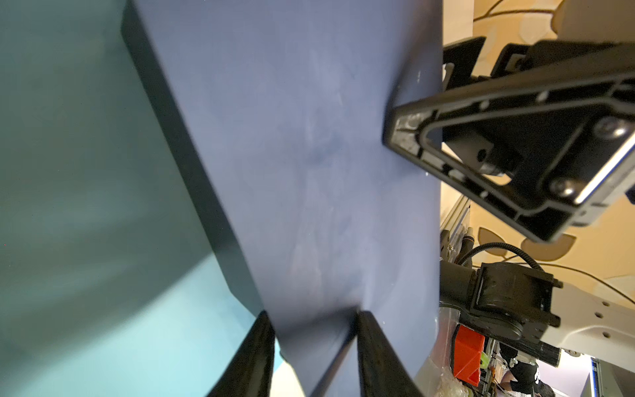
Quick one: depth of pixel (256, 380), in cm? Around 6.7 centimeters
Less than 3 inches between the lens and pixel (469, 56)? No
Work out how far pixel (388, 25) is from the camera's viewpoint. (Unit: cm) Around 7.8 centimeters
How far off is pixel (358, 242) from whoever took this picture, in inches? Around 3.6 inches
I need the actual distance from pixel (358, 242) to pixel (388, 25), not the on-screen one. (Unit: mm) Around 75 millimeters
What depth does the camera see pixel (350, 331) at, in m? Around 0.097 meters
